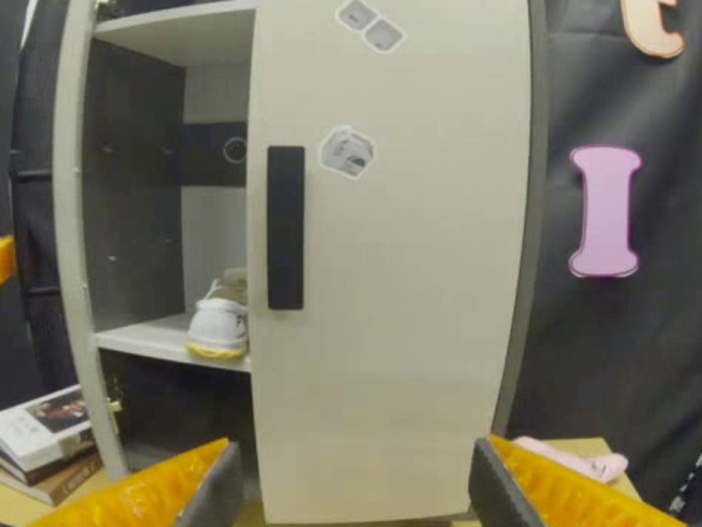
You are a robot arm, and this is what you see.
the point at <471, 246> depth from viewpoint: 420 mm.
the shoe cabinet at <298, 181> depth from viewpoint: 364 mm.
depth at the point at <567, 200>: 927 mm.
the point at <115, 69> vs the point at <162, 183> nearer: The point at <115, 69>.
